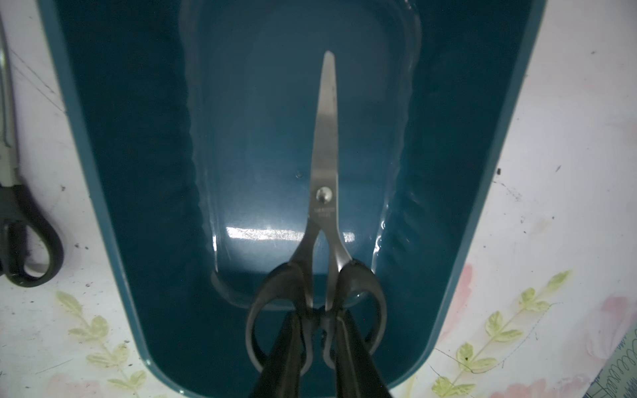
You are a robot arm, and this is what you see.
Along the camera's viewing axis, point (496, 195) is 179 millimeters out.
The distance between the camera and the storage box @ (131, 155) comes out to 103 millimeters.
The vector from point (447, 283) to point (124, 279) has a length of 158 millimeters.
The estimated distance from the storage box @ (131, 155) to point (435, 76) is 160 millimeters.
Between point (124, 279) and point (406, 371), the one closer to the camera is point (124, 279).
